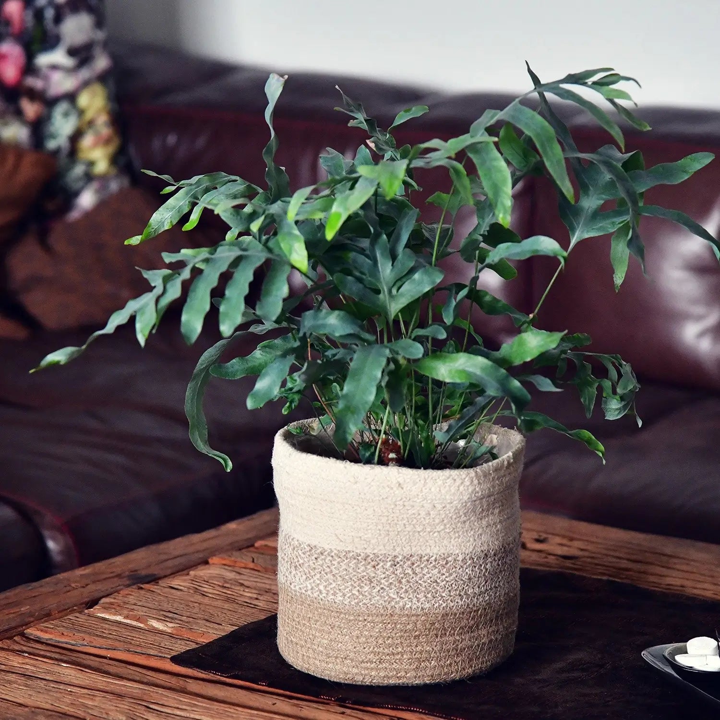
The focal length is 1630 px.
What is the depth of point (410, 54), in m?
2.931
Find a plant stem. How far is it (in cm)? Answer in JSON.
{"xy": [545, 293], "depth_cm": 116.0}
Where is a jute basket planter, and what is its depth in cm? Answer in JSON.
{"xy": [396, 564], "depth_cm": 119.4}
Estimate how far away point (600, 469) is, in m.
1.892
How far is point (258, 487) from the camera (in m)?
1.986
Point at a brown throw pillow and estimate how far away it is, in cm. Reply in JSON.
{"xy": [93, 262], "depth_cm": 255.9}
